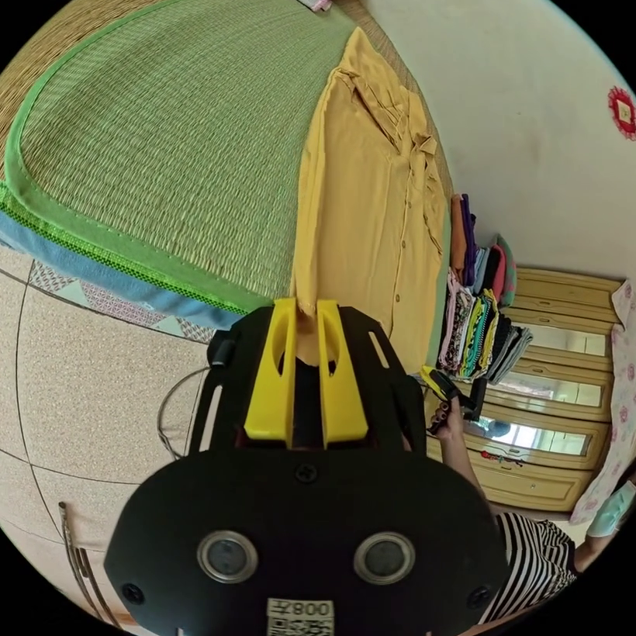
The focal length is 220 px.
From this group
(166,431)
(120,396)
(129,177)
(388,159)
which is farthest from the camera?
(166,431)

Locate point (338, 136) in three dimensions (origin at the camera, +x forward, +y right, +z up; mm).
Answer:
(245, 33, 259)

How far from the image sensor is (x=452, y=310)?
3.163 ft

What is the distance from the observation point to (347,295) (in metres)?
0.287

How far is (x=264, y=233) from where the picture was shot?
0.181m

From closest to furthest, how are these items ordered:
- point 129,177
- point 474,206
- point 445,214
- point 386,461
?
point 386,461
point 129,177
point 445,214
point 474,206

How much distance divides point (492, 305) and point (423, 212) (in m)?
0.726

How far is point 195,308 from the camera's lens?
0.565 feet

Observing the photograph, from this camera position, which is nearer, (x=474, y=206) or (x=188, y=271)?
(x=188, y=271)

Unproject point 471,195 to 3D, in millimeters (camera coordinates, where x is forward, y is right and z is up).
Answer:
(1044, 990, 754)

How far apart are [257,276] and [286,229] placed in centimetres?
5.9

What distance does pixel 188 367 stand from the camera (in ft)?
2.322

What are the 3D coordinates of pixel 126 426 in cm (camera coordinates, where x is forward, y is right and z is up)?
(53.5, -68.2, -40.5)

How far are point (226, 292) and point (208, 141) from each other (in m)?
0.129

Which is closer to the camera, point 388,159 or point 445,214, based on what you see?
point 388,159

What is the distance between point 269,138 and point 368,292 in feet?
0.823

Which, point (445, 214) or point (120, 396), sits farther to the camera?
point (445, 214)

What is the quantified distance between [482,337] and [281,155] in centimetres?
112.8

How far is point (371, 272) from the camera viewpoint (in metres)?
0.342

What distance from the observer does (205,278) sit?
146 millimetres

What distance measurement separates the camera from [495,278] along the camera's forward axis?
1213 millimetres

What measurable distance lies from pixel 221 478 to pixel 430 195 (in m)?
0.820

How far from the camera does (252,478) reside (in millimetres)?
46
